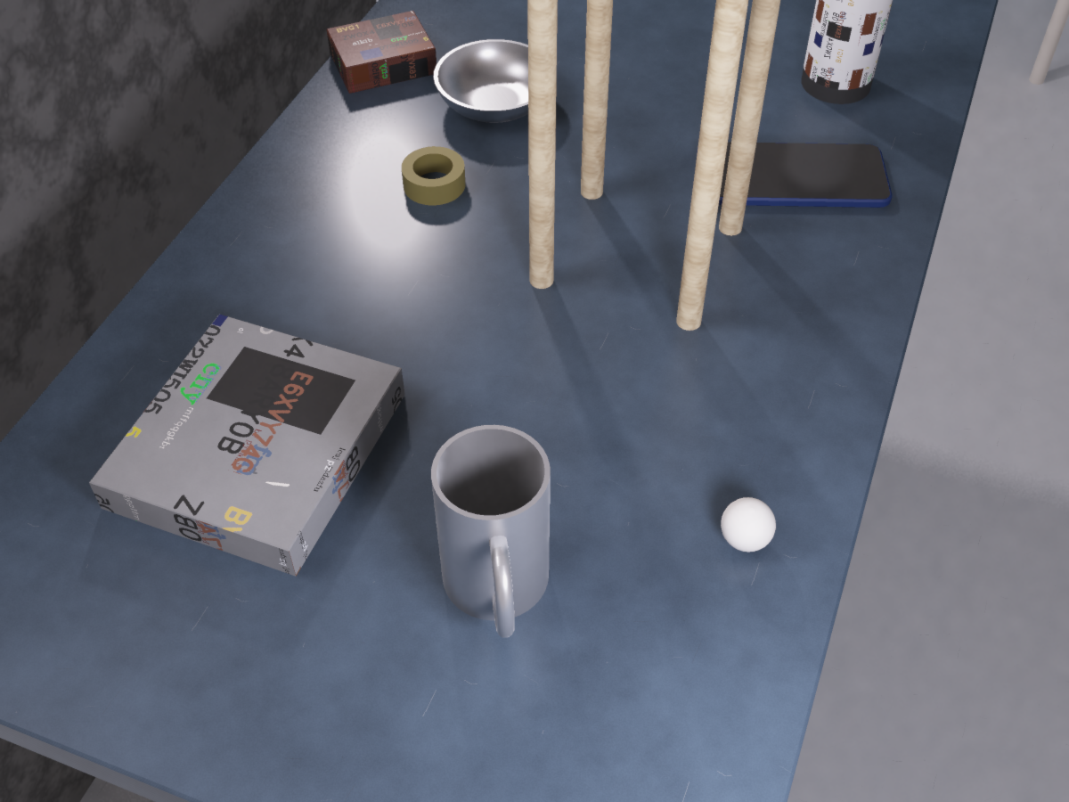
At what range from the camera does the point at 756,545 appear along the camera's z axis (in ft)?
2.44

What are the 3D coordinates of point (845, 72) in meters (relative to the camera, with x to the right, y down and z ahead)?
(0.263, -0.278, 1.035)

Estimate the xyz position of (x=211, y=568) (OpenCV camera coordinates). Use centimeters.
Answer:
(-19.9, 10.4, 75.5)

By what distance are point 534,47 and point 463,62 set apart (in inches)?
12.91

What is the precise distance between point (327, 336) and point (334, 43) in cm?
32.9

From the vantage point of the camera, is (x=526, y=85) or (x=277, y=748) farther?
(x=526, y=85)

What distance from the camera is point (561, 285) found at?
36.04 inches

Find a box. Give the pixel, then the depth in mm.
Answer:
[381,52], 1064 mm

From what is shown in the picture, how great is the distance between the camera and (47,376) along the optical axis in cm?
117.9

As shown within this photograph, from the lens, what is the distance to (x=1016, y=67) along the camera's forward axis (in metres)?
2.43

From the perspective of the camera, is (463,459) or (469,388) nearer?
(463,459)

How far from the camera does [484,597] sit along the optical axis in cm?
71.2

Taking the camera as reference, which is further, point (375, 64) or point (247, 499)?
point (375, 64)

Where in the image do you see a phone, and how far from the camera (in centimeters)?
(816, 175), 98.4 centimeters

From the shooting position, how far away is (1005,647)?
1599 millimetres

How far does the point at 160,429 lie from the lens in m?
0.79

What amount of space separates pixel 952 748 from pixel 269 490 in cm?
108.0

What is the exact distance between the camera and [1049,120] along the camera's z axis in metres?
2.32

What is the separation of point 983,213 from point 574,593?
1662 mm
